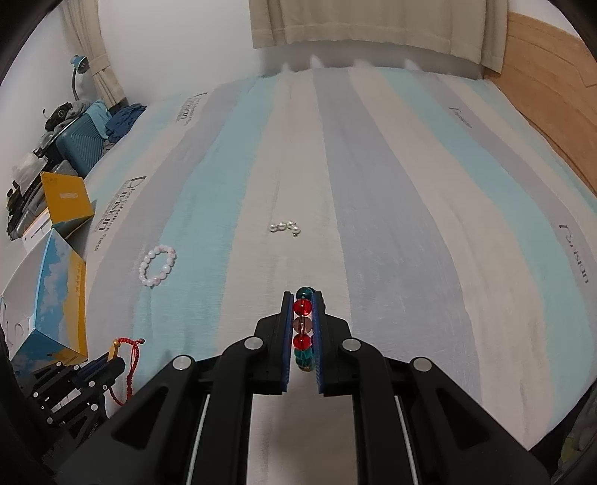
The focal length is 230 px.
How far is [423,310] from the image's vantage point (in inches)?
9.06

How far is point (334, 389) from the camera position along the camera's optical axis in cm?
6.1

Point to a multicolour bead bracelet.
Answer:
[303,324]

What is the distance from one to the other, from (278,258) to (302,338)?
0.192m

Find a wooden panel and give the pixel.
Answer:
(552, 93)

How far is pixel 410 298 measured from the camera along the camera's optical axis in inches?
9.48

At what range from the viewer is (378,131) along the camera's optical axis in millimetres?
490

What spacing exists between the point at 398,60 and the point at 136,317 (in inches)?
53.08

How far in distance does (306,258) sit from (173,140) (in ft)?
2.136

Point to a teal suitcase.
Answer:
(82, 146)

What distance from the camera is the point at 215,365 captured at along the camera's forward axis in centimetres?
6.7

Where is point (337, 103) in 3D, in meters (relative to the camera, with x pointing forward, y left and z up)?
(0.613, -0.102, 0.432)

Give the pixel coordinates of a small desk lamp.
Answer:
(80, 67)

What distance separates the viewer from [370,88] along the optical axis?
673 millimetres

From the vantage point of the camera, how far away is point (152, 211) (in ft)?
1.287

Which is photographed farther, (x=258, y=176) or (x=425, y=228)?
(x=258, y=176)

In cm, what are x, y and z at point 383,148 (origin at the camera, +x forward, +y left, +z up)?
(43.9, -16.7, 20.0)

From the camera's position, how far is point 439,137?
0.468 meters

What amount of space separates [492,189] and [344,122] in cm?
39.1

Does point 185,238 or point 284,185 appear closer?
point 185,238

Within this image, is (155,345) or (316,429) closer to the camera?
(316,429)
